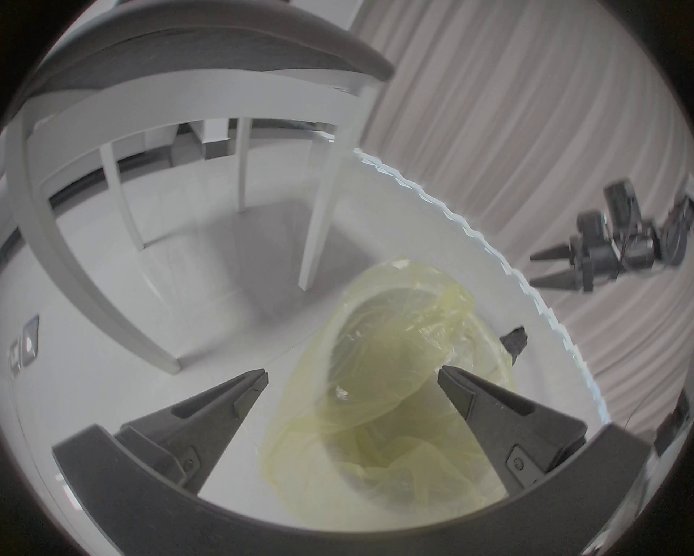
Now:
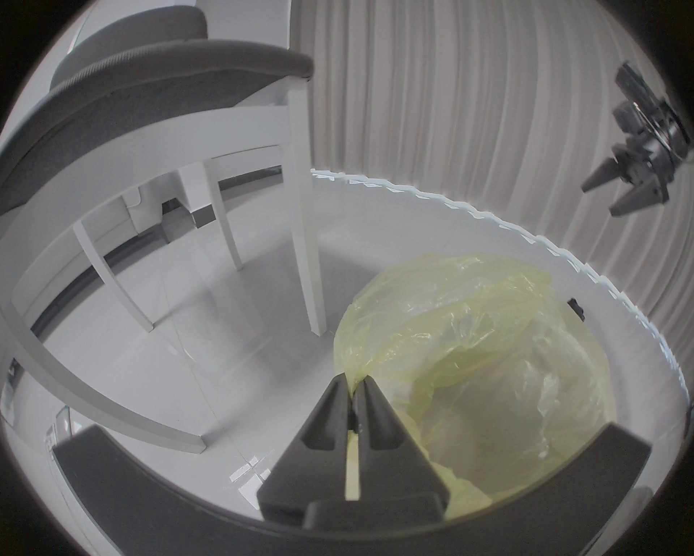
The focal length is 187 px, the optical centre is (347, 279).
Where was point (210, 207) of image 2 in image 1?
[225, 144]
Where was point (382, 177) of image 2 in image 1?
[395, 167]
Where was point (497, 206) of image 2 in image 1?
[489, 230]
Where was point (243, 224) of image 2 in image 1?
[251, 169]
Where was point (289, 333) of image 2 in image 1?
[277, 282]
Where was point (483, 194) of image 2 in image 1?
[481, 215]
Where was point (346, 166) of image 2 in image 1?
[365, 145]
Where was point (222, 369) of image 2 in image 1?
[208, 300]
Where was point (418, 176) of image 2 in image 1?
[429, 178]
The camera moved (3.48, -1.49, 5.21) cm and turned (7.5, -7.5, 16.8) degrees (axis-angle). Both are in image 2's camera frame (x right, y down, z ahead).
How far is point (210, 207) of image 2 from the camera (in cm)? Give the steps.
Match in image 1: (225, 144)
Lens distortion: too large to triangulate
Estimated depth ≈ 83.8 cm
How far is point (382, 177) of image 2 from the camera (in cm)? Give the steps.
Match in image 1: (395, 167)
Lens distortion: too large to triangulate
Estimated depth ≈ 137.0 cm
